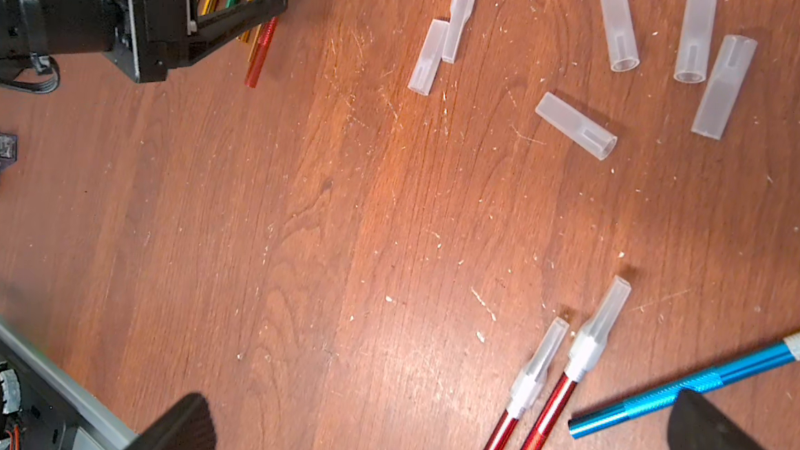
What distance along the pointing axis separates the jaws from the translucent cap at (591, 343) in cm? 8.8 cm
Does the end effector need a leftward or rightward shift to align with the translucent cap at (591, 343)? Right
